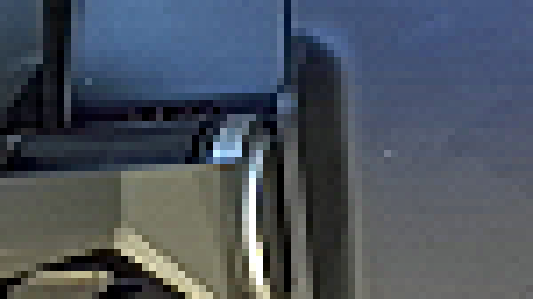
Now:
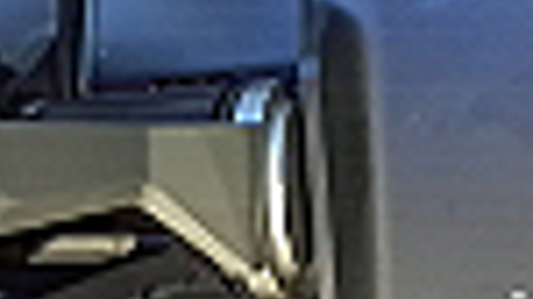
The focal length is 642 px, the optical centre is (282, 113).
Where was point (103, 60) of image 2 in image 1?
[88, 88]
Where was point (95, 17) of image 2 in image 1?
[77, 45]
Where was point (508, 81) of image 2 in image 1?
[482, 117]
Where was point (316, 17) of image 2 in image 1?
[295, 51]
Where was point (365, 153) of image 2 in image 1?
[344, 186]
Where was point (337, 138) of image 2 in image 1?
[316, 172]
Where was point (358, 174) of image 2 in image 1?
[337, 207]
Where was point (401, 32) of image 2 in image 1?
[378, 67]
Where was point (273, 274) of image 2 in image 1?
out of view
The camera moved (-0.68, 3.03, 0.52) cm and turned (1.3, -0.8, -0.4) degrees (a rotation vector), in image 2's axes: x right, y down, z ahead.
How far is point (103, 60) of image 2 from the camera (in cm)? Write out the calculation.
In image 1: (88, 88)
Lens distortion: small
Without the rotation = (88, 88) rotated by (-1.3, 0.8, 0.4) degrees = (98, 101)
Parallax in y = 101 - 60 = 41 px
Pixels from centre = 101 - 113 = -12 px
Depth = (focal length * move down - pixels from centre * move ahead) / parallax = (642 * 3.03 - (-12) * 0.52) / 41 = (1945.26 - (-6.24)) / 41 = 1951.5 / 41 = 47.6 cm
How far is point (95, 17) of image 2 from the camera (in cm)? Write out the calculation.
In image 1: (77, 45)
Lens distortion: small
Without the rotation = (77, 45) rotated by (-1.3, 0.8, 0.4) degrees = (88, 59)
Parallax in y = 59 - 17 = 42 px
Pixels from centre = 59 - 113 = -54 px
Depth = (focal length * move down - pixels from centre * move ahead) / parallax = (642 * 3.03 - (-54) * 0.52) / 42 = (1945.26 - (-28.08)) / 42 = 1973.34 / 42 = 47.0 cm
